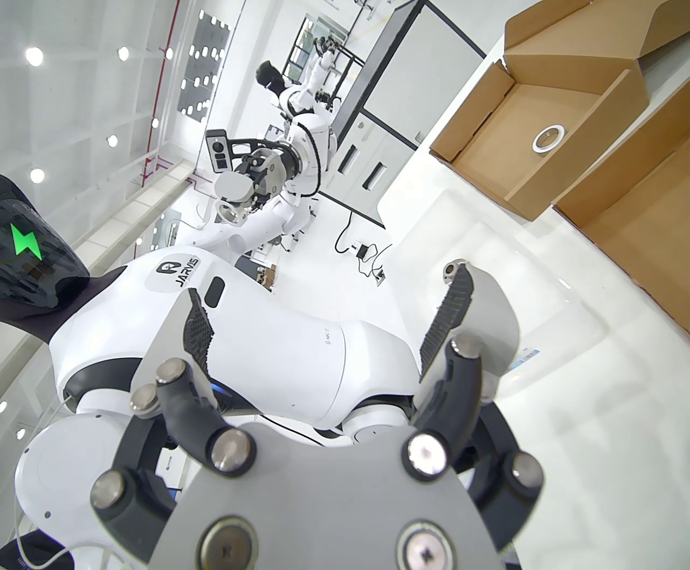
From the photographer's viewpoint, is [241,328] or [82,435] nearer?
[82,435]

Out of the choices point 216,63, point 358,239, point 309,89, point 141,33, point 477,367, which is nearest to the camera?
point 477,367

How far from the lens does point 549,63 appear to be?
1.278ft

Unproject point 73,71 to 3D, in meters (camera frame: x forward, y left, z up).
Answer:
(3.264, 3.525, 2.817)

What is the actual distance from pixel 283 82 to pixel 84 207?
4956 millimetres

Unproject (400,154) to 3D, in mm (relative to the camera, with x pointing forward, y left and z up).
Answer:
(1015, -279, 479)

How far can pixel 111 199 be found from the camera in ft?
17.248

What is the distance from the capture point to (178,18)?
4550 millimetres

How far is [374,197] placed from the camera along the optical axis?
1.121 meters

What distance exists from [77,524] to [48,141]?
536.2cm

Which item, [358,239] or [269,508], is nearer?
[269,508]

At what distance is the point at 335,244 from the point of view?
119.29 inches

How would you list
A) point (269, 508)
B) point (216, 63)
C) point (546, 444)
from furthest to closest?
point (216, 63) > point (546, 444) > point (269, 508)

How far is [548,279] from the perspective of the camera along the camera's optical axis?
1.088 ft

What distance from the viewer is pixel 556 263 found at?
1.083 ft

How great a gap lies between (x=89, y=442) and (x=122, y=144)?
21.756 feet

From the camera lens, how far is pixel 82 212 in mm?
4650

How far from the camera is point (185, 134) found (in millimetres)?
6082

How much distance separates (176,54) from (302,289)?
5.463 metres

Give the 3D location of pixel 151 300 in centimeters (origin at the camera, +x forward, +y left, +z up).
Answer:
(35.9, 24.8, -3.6)

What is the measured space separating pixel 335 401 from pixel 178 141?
24.877ft

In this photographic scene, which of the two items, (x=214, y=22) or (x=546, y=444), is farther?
(x=214, y=22)

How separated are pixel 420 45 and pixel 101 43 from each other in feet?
16.926
